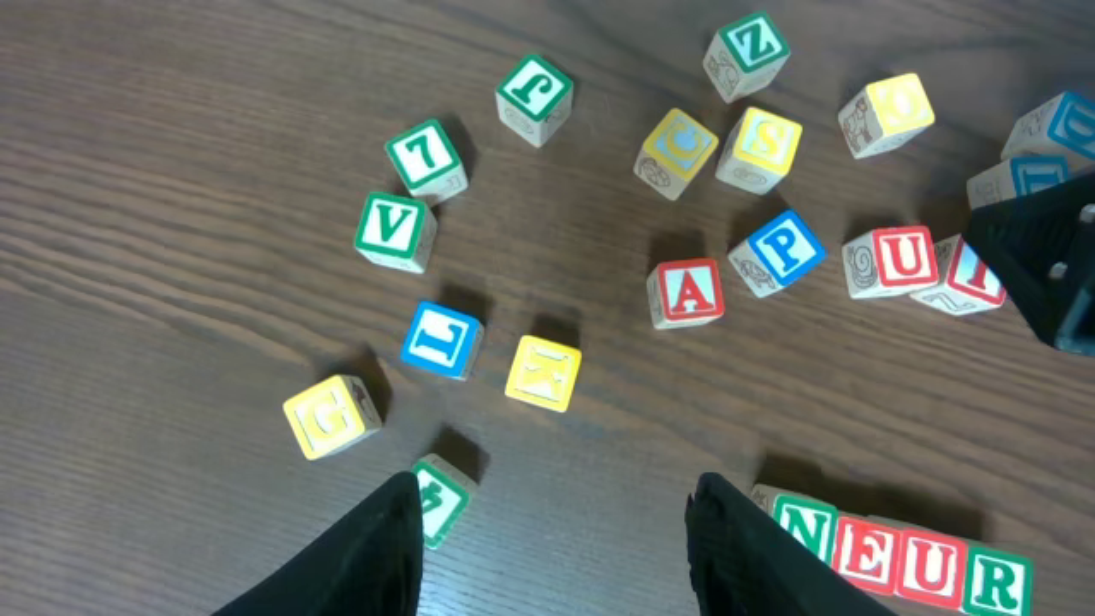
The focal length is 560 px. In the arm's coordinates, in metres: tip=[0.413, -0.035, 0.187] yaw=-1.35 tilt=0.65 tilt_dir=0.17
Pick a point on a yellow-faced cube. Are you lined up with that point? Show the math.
Yellow-faced cube: at (332, 416)
Spot straight below the gripper: (534, 445)
Offset right in the image ≈ -0.093 m
Offset up in the image ≈ 0.014 m
Image right, in the arm's axes = (cos(yaw), sin(yaw)) = (cos(-1.35), sin(-1.35)) = (0.219, -0.976)
Image up, in the arm's axes = (-sin(yaw), cos(yaw)) = (0.976, 0.219)
Move = offset right × image right + offset up × image up = -0.093 × (0.219, -0.976) + 0.014 × (0.976, 0.219) = (-0.007, 0.094) m
Target = tip + move = (0.413, -0.035) + (-0.007, 0.094) = (0.406, 0.059) m
Distance to move = √((-0.007)² + 0.094²) = 0.094 m
Lined up (within 0.02 m)? 0.094 ≥ 0.02, so no
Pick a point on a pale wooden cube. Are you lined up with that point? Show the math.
Pale wooden cube: at (746, 57)
Spot straight below the gripper: (534, 445)
Offset right in the image ≈ 0.110 m
Offset up in the image ≈ 0.201 m
Image right, in the arm's axes = (cos(yaw), sin(yaw)) = (cos(-1.35), sin(-1.35)) = (0.219, -0.976)
Image up, in the arm's axes = (-sin(yaw), cos(yaw)) = (0.976, 0.219)
Move = offset right × image right + offset up × image up = 0.110 × (0.219, -0.976) + 0.201 × (0.976, 0.219) = (0.220, -0.063) m
Target = tip + move = (0.413, -0.035) + (0.220, -0.063) = (0.633, -0.098) m
Distance to move = √(0.220² + (-0.063)²) = 0.229 m
Lined up (within 0.02 m)? 0.229 ≥ 0.02, so no
